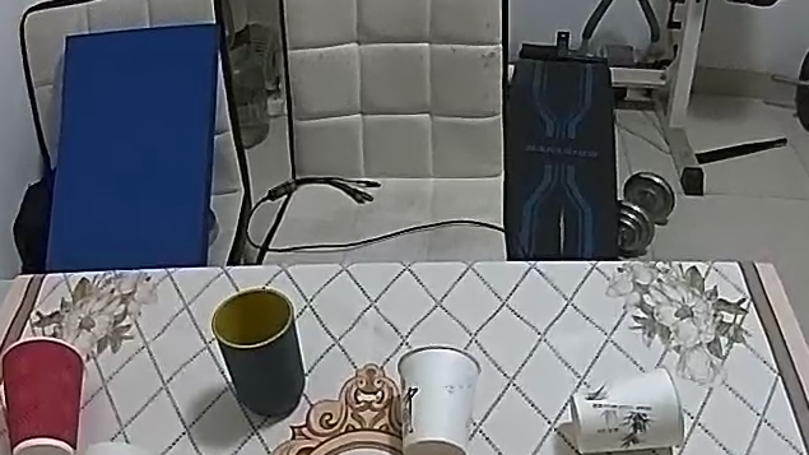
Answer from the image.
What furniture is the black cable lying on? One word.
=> Chair
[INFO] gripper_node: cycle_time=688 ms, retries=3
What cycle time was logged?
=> The logged cycle time was 688 ms.
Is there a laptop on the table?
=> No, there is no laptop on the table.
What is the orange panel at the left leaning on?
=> The panel at the left is blue, not orange, and it leans on a pale padded chair.
How long is the dark green cup located at 257,352 in actual size (cm)?
=> 12 cm
